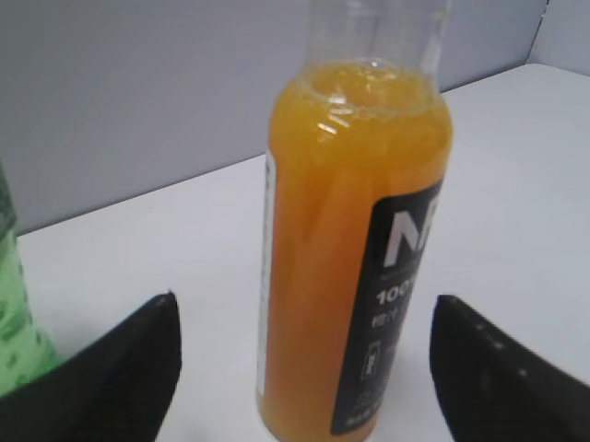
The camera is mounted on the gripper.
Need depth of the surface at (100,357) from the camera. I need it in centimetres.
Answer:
8.6
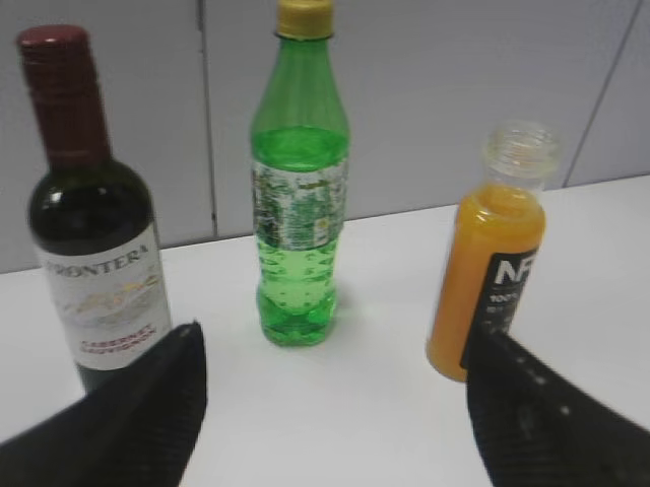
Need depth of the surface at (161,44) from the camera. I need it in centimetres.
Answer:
43.5
